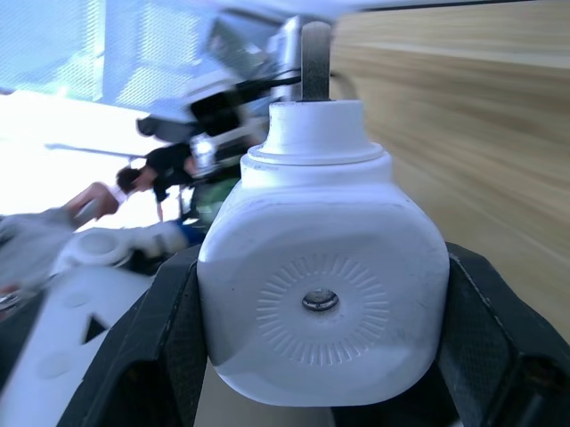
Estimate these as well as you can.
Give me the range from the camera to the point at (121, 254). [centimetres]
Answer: Depth: 37.4 cm.
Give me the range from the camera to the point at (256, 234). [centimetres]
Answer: Depth: 7.2 cm.
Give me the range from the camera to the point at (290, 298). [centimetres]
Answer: Depth: 7.9 cm.
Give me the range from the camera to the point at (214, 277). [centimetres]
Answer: Depth: 7.6 cm.
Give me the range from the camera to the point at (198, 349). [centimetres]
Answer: Depth: 8.0 cm.
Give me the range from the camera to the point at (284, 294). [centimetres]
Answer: Depth: 7.8 cm.
